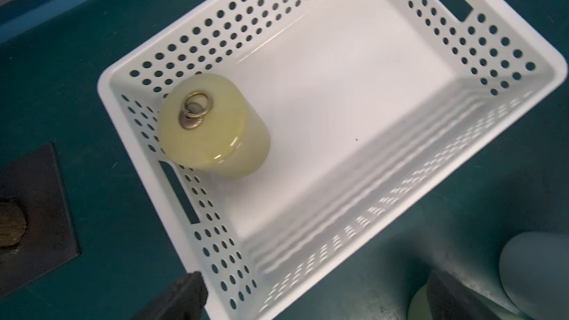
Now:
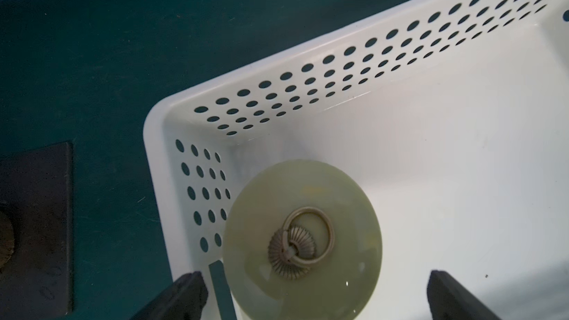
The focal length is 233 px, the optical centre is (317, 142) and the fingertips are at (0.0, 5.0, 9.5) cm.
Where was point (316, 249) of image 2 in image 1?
[203, 109]
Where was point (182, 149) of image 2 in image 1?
[127, 100]
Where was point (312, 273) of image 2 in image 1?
[204, 121]
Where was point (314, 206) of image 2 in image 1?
[199, 91]
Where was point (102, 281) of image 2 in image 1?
[99, 227]
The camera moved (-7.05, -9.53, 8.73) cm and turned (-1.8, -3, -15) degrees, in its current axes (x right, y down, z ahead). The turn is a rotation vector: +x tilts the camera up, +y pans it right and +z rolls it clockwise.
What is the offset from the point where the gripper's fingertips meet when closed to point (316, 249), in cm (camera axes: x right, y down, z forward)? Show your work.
Same point in image 1: (203, 109)
Lens distortion: small
With the camera's turn undone = (203, 109) rotated by (1.8, 3, 15) degrees = (230, 76)
Parallax in y = 76 - 249 = -173 px
Pixels from centre = 76 - 142 = -66 px
Depth = (focal length * move down - pixels from centre * move ahead) / parallax = (233 * (-9.53) - (-66) * 8.73) / (-173) = (-2220.49 - (-576.18)) / (-173) = -1644.31 / (-173) = 9.5 cm
Right of the camera: about 0.0 cm
Down from the camera: about 4.0 cm
Offset = (right, down, depth) - fingertips = (0.0, 4.0, 9.5) - (0.0, 5.0, 9.5) = (0.0, -1.0, 0.0) cm
Between the fingers? yes
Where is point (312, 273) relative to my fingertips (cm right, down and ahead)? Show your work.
Same point in image 1: (204, 121)
Lens distortion: small
With the camera's turn undone = (204, 121) rotated by (1.8, 3, 15) degrees = (228, 88)
Parallax in y = 88 - 273 = -185 px
Pixels from centre = 88 - 142 = -54 px
Depth = (focal length * move down - pixels from centre * move ahead) / parallax = (233 * (-9.53) - (-54) * 8.73) / (-185) = (-2220.49 - (-471.42)) / (-185) = -1749.07 / (-185) = 9.5 cm
Right of the camera: about -0.2 cm
Down from the camera: about 4.9 cm
Offset = (right, down, depth) - fingertips = (-0.2, 4.9, 9.5) - (0.0, 5.0, 9.5) = (-0.2, -0.1, 0.0) cm
Between the fingers? yes
